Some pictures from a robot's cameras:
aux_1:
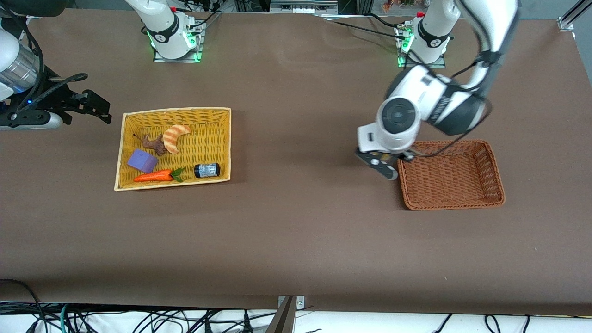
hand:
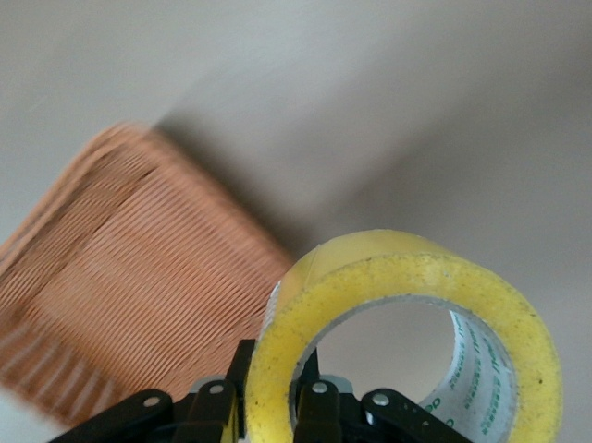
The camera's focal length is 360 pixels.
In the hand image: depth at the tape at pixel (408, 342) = 370 millimeters.
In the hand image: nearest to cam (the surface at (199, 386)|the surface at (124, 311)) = The surface at (199, 386).
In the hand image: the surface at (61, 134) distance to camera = 319 millimeters.
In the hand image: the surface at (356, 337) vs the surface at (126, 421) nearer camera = The surface at (126, 421).
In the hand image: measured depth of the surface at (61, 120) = 314 millimeters.
